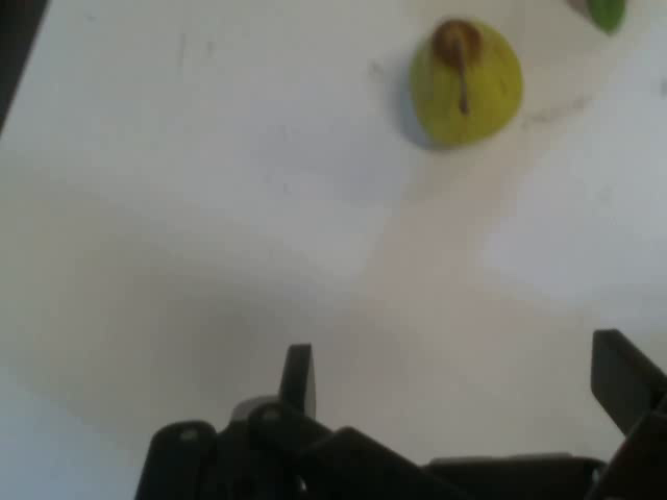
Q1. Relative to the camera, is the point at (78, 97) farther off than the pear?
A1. Yep.

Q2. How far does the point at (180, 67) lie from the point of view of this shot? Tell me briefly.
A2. Depth: 502 millimeters.

